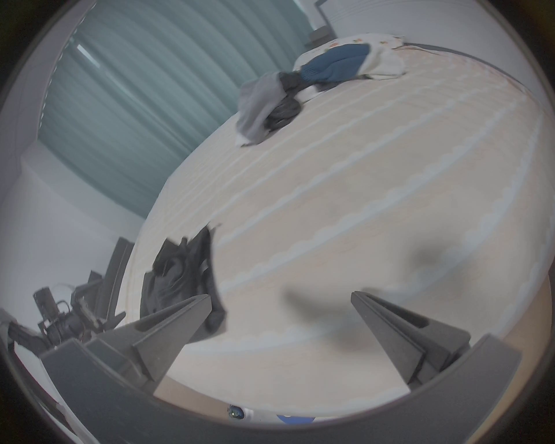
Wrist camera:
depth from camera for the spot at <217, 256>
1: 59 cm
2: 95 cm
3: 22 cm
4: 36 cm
3: 22 cm

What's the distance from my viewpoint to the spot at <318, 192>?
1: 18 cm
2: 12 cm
1: 18 cm

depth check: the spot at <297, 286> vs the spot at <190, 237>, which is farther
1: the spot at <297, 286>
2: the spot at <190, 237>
2: the spot at <190, 237>

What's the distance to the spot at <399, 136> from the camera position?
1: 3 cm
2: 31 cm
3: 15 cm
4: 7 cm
3: 15 cm

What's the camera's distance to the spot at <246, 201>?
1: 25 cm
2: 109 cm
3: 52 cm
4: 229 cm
1: 25 cm

